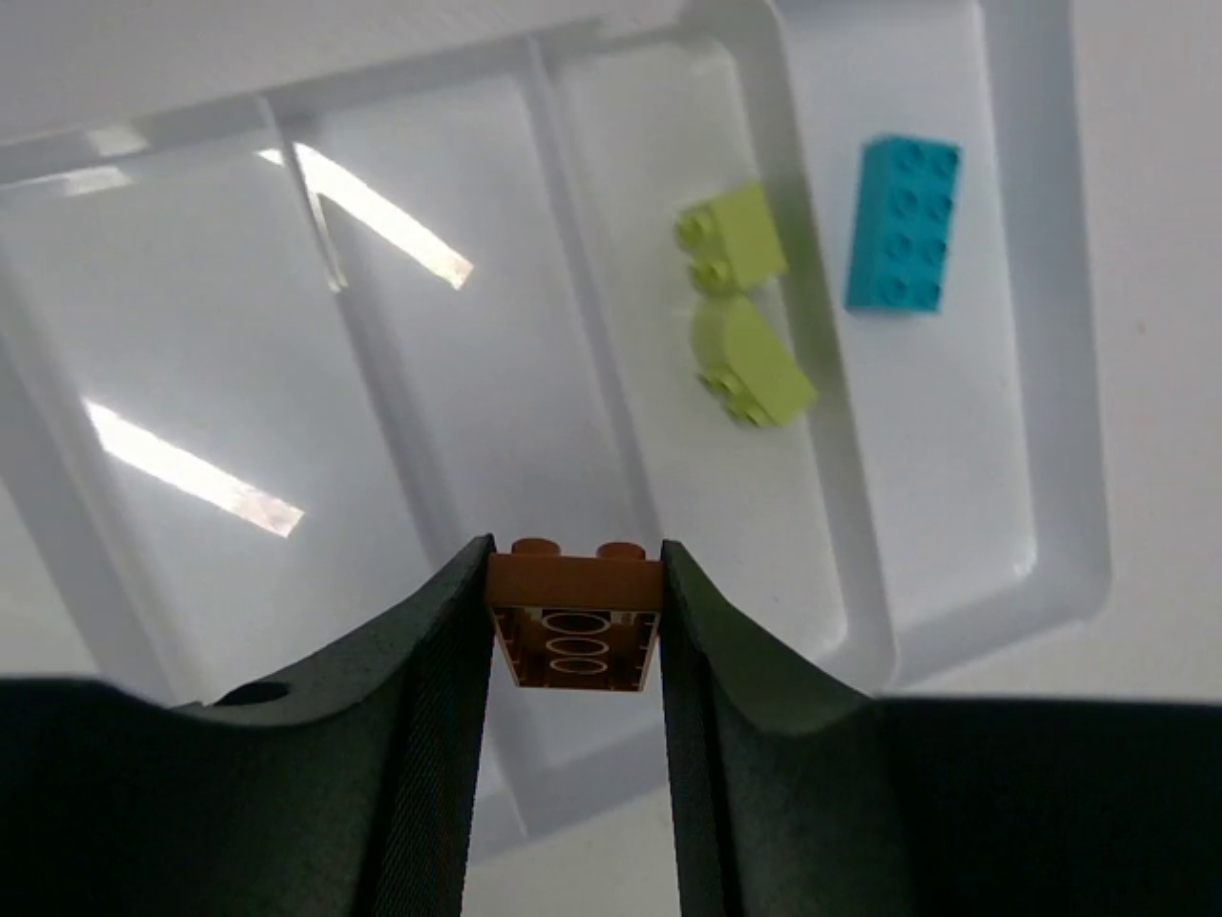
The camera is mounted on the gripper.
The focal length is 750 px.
[request] Plotting raw top-origin pixel (x, y) centers on a standard y-up chart, which point sits nearer the chart's top, the brown brick seen at (573, 618) or the teal brick seen at (904, 224)?
A) the teal brick
B) the brown brick
[reply] B) the brown brick
[request] Trimming one side off the image so that the white tray seen at (1070, 478) stays in, which side goes, the left or right?
A) left
B) right
[reply] A) left
[request] To bring the teal brick seen at (904, 224) into the middle of the view after focusing on the brown brick seen at (573, 618), should I tell the operator to pan left or right?
A) left
B) right
[reply] B) right
[request] Sweeping a vertical line from the image's left edge toward its right, would it reach the teal brick seen at (904, 224) before the brown brick seen at (573, 618)?
A) yes
B) no
[reply] B) no
[request] Sorting objects by depth in ascending order, with depth measured from the camera, which comes first, the brown brick seen at (573, 618) or the teal brick seen at (904, 224)?
A) the teal brick
B) the brown brick
[reply] B) the brown brick
[request] Where should a robot be, left or right of the white tray seen at (1070, 478), to pull it away from the side edge of the picture it's nearest?
A) right
B) left
[reply] B) left
